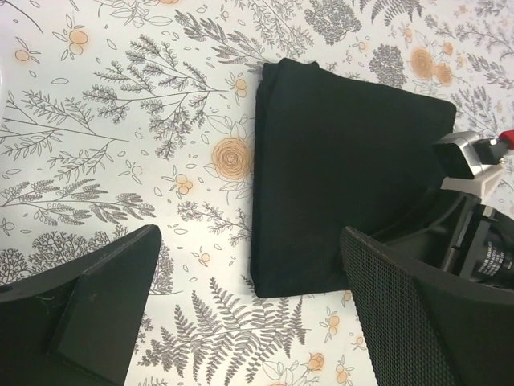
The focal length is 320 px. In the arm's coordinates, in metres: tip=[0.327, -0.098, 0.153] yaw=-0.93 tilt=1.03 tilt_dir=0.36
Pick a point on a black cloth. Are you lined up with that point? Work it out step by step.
Black cloth: at (345, 158)
Spot straight below the gripper: (184, 229)
Offset right in the image ~ 0.166 m
Offset up in the image ~ 0.075 m
Image right, in the arm's axes = (cos(yaw), sin(yaw)) = (cos(-0.93), sin(-0.93)) = (0.598, -0.802)
Image up, in the arm's axes = (-sin(yaw), cos(yaw)) = (0.802, 0.598)
Move = offset right * image right + offset up * image up = 0.166 * (0.598, -0.802) + 0.075 * (0.802, 0.598) = (0.159, -0.088) m
Target = tip + move = (0.327, -0.098) + (0.159, -0.088) = (0.486, -0.186) m
Distance to move = sqrt(0.159**2 + (-0.088)**2) = 0.182 m
Lined up (within 0.02 m)? 0.182 >= 0.02, so no
